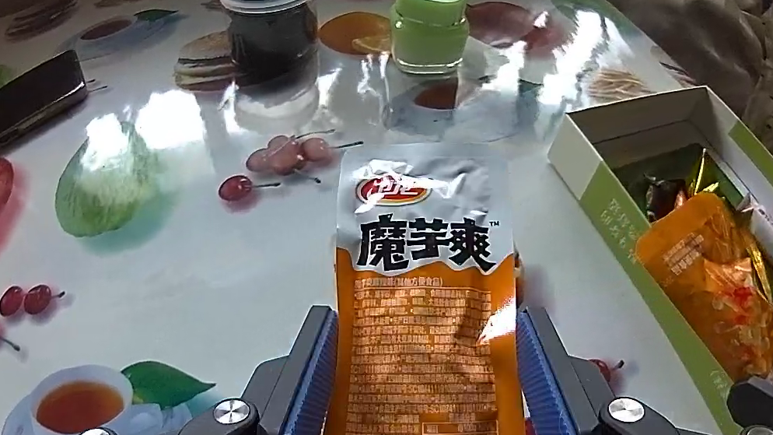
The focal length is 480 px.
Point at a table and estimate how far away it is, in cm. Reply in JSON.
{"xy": [178, 268], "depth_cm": 21.4}
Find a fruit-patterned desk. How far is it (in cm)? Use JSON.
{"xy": [117, 298], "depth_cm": 19.8}
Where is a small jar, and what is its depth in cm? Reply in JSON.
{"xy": [431, 19], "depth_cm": 29.3}
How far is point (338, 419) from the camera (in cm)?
11.0
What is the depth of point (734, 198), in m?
0.283
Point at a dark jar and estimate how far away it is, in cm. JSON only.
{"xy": [272, 19], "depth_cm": 29.0}
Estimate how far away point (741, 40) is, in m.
0.555
